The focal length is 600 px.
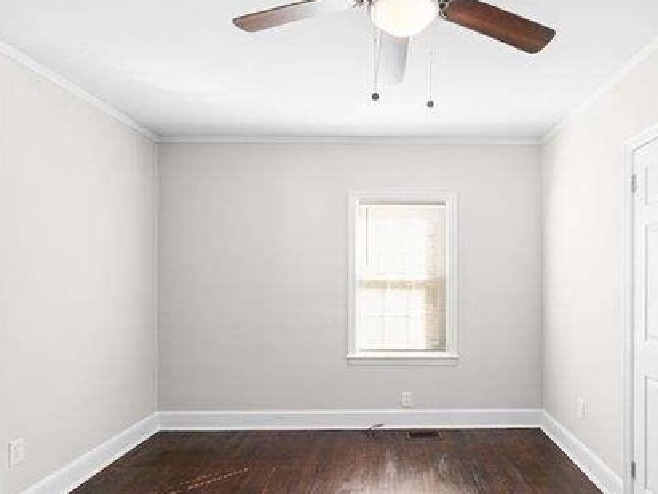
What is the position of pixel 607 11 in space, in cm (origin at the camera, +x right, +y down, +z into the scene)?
(126, -106, 263)

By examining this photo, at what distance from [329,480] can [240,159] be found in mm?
2776

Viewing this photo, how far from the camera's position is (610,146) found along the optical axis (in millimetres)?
3457

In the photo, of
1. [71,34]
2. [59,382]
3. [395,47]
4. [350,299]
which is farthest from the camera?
[350,299]

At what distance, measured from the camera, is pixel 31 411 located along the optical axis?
3.45m

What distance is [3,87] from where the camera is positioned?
3327 millimetres

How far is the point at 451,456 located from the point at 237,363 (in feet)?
6.51

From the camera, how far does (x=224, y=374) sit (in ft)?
16.9

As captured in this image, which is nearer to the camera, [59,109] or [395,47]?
[395,47]

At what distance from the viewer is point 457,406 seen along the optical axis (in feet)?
16.2

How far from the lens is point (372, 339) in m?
5.17

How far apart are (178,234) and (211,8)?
2734mm

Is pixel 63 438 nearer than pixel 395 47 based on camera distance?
No

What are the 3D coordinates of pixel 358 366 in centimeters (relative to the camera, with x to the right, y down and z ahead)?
(26, 103, 505)

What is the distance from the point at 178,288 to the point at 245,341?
72cm

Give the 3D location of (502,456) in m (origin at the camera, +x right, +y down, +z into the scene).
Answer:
(1.25, 1.52, 4.13)

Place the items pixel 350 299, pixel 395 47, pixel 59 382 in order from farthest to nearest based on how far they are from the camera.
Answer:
pixel 350 299 > pixel 59 382 > pixel 395 47

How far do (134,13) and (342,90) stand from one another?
1.38 m

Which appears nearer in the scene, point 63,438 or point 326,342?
point 63,438

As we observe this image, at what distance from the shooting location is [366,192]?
5125 mm

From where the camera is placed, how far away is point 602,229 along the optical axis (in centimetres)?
356

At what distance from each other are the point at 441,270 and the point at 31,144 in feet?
10.3

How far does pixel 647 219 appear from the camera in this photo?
9.43 feet
